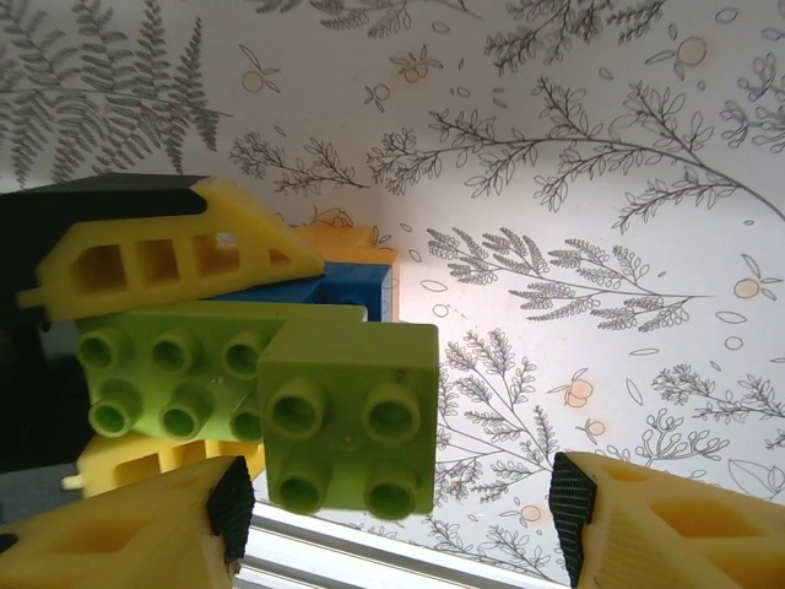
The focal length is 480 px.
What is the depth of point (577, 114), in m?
0.174
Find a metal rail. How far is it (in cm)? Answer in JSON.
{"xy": [405, 558], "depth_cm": 24.9}
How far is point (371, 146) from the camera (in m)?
0.189
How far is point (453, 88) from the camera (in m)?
0.178
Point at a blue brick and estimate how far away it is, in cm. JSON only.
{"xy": [356, 288], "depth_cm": 12.4}
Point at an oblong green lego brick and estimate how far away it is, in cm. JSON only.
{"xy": [172, 374], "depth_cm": 10.5}
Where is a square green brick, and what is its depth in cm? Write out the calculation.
Location: (350, 417)
Opposite edges: (343, 510), (350, 326)
Size in the image = √((350 - 343)² + (510 - 326)²) = 184 px
Real size ≈ 3.4 cm
Depth = focal length · real size / size in the image = 480 · 3.4 / 184 = 8.9 cm
